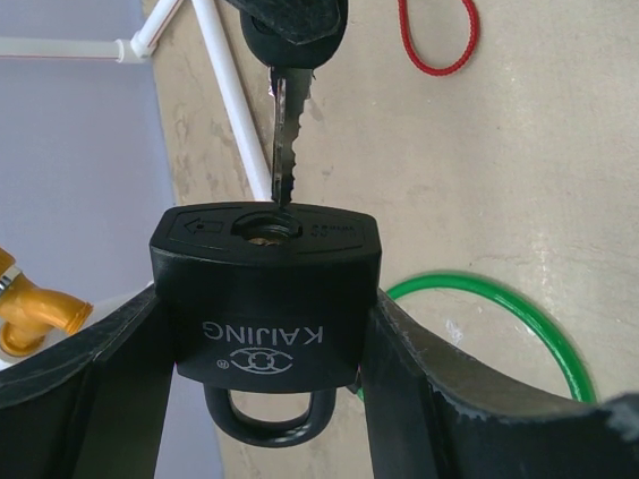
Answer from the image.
The black padlock @ column 264, row 268 has a width of 5.2 cm.
